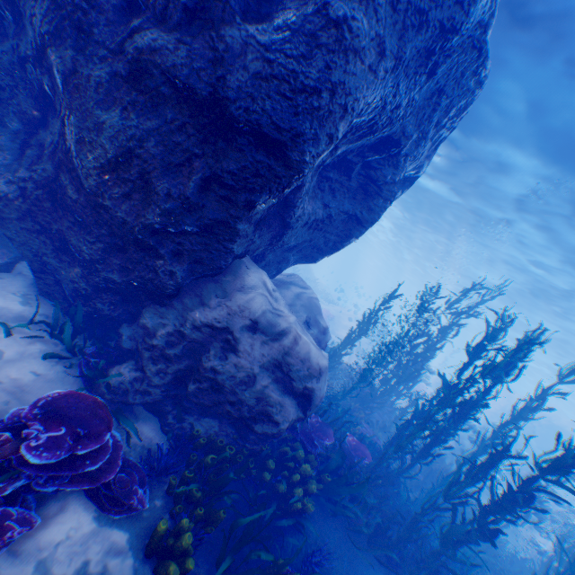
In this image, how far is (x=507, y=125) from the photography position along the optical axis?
35.7 ft

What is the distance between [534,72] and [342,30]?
909 centimetres

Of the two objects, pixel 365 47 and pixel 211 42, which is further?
pixel 365 47

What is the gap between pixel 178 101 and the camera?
3613 millimetres

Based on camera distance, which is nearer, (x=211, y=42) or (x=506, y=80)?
(x=211, y=42)

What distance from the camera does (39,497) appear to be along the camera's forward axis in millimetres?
3398

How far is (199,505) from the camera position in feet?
15.1

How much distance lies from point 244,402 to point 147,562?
2.28 metres

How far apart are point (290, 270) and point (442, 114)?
25004 mm

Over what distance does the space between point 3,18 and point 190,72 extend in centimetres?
333

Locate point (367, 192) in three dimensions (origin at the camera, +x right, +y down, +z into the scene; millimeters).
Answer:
(1960, -2310, 7008)

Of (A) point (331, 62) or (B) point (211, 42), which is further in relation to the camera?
(A) point (331, 62)

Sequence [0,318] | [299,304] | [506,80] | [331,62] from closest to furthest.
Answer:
[331,62], [0,318], [299,304], [506,80]

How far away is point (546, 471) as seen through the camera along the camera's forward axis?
5660 mm

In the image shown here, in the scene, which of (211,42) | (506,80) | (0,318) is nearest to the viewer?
(211,42)

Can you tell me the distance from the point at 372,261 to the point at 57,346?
234 ft

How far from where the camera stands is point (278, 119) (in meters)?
3.66

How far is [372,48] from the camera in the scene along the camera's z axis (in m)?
3.95

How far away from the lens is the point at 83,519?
3518mm

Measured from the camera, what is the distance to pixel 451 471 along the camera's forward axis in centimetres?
919

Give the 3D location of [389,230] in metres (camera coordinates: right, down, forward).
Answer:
(12.62, -7.06, 35.59)

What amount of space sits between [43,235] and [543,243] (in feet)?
67.2

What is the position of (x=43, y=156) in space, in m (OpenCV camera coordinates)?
(-3.93, -2.10, 4.63)
